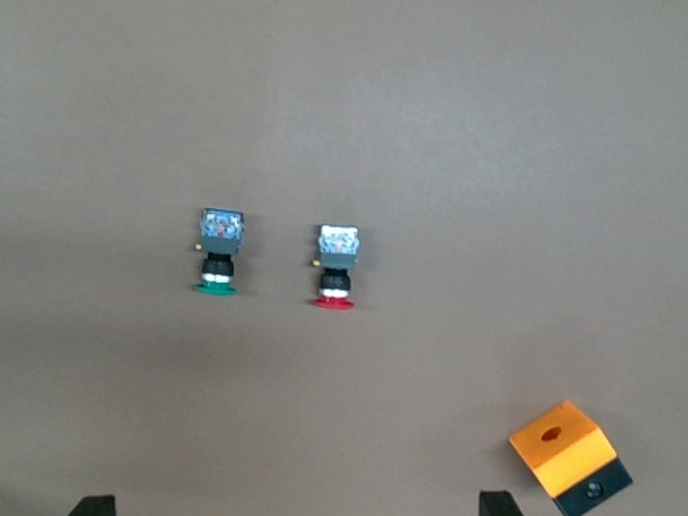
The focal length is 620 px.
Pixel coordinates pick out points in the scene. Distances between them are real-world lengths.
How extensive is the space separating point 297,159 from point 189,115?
0.353 feet

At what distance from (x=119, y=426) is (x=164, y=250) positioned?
7.25 inches

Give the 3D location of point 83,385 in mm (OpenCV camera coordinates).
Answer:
(-257, 126, 598)

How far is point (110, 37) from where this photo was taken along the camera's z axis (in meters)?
0.56

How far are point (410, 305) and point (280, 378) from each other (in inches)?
5.81

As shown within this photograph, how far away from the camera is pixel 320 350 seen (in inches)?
23.79

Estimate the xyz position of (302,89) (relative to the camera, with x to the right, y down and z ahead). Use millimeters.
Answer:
(-38, -155, 574)

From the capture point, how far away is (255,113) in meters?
0.57

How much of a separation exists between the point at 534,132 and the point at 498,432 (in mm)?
300

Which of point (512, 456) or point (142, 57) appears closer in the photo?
point (142, 57)

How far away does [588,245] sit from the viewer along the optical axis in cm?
60.2

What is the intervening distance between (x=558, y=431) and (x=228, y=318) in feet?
1.10

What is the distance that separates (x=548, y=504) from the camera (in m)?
0.63

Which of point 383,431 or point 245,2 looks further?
point 383,431

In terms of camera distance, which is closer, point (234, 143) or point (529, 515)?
point (234, 143)

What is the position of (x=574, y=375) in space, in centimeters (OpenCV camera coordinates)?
(23.3, 11.9, 61.8)

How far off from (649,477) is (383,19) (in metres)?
0.53

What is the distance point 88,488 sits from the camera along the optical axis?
24.03 inches

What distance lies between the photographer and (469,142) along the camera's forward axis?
58.6 cm

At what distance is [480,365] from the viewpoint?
613 millimetres

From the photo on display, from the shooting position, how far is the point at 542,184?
59.4 centimetres
